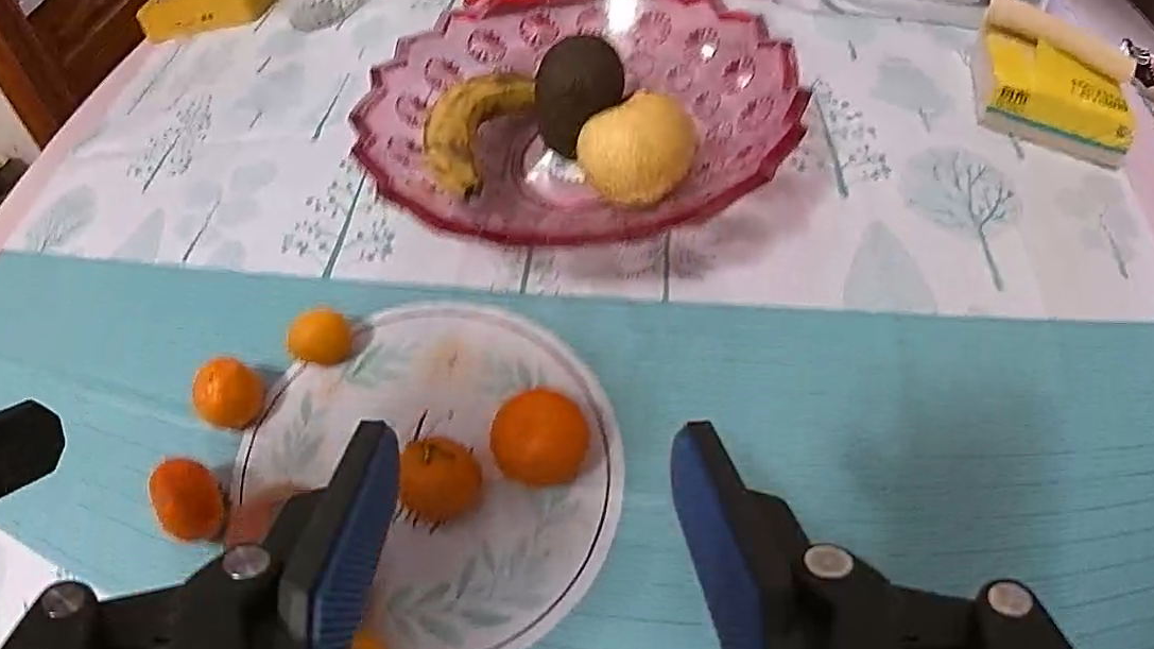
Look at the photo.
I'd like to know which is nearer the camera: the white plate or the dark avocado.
It looks like the white plate is nearer.
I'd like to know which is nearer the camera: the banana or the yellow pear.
It looks like the yellow pear is nearer.
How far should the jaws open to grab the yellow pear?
About 7.1cm.
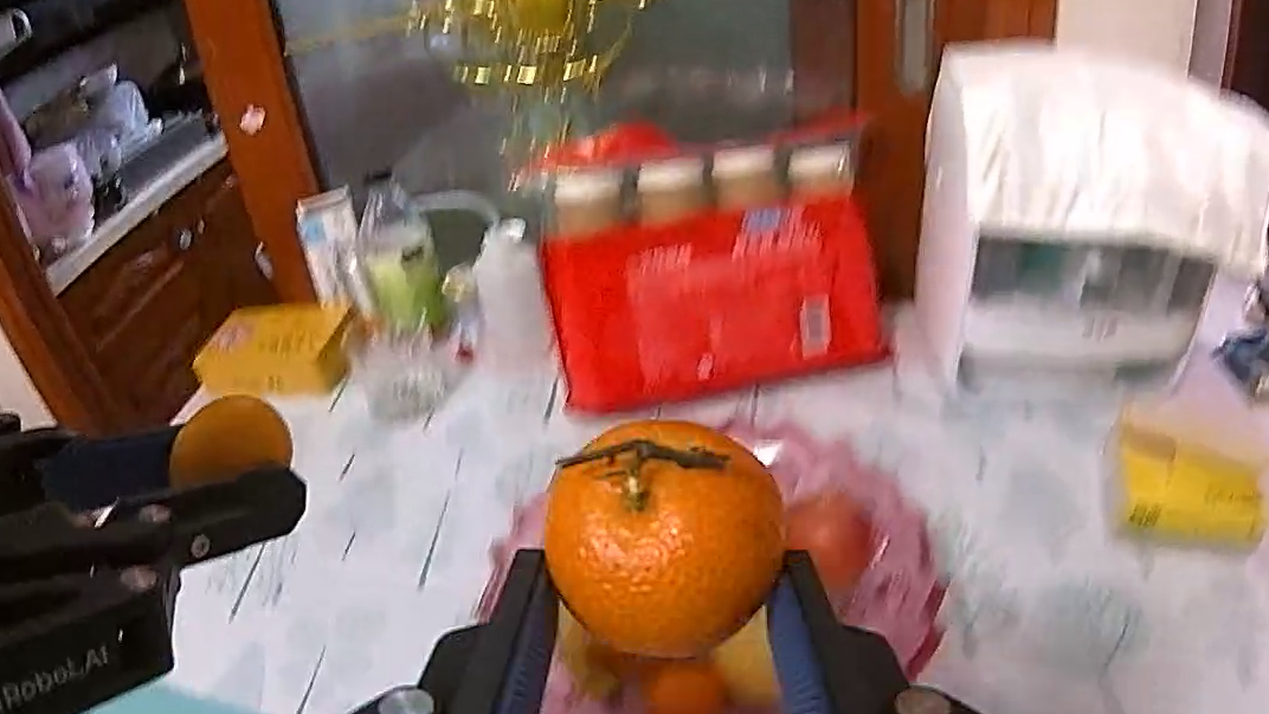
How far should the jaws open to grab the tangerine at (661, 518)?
About 3.8cm.
